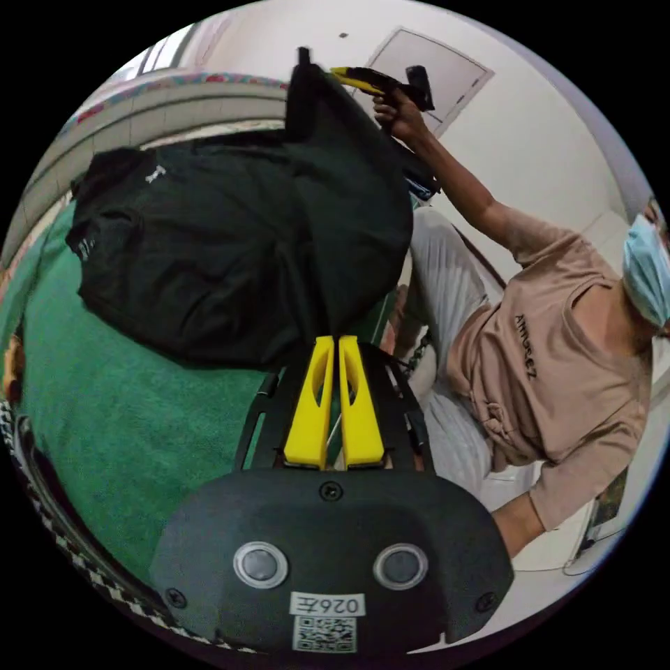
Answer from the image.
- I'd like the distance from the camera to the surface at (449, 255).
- 49.4 cm
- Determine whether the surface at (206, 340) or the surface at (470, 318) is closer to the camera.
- the surface at (206, 340)
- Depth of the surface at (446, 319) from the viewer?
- 53.7 cm
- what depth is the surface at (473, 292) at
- 47.6 cm
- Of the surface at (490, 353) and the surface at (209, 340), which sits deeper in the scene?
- the surface at (490, 353)
